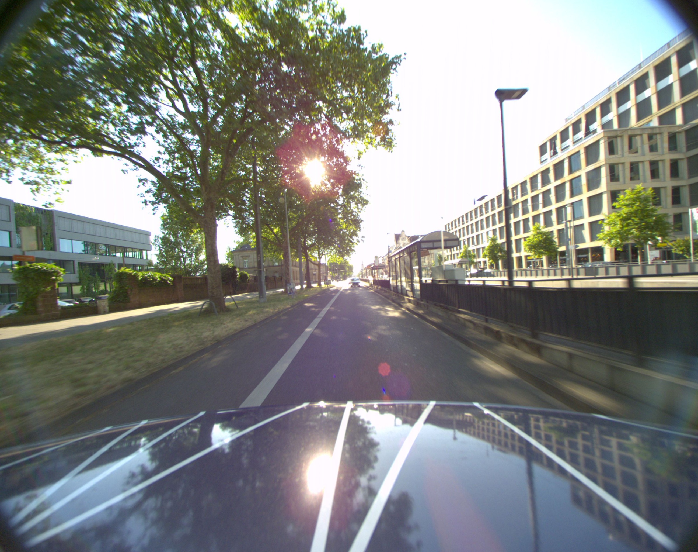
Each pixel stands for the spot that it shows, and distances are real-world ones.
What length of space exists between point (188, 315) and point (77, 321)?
598 cm

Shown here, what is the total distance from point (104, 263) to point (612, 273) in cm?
7509

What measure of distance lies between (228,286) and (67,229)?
3832cm

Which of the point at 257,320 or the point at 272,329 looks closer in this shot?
the point at 272,329

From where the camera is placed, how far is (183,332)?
8.13m

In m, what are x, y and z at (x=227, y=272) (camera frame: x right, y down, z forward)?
(-14.99, -0.76, 29.97)

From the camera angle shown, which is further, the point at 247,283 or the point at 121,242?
the point at 121,242

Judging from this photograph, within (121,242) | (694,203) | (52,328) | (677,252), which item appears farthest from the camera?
(121,242)

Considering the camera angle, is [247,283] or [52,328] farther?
[247,283]

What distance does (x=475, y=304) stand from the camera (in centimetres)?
577

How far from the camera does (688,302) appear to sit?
27.1 ft

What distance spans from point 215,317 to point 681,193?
58.6 meters

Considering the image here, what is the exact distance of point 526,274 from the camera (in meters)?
25.1

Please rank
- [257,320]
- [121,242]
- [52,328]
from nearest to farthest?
[257,320] → [52,328] → [121,242]

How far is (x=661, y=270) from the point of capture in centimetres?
1419

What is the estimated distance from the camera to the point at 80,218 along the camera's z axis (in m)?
45.4

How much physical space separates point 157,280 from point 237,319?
13664 mm

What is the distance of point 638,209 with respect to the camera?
24.6m

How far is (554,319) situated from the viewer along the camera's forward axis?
3.54m

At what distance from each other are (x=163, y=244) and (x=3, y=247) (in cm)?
2026

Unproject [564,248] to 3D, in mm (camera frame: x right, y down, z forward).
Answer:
(35796, -5000, 40937)

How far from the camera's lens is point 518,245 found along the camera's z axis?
52.5 meters

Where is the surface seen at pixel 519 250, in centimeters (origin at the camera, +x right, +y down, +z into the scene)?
(3608, -598, 5245)
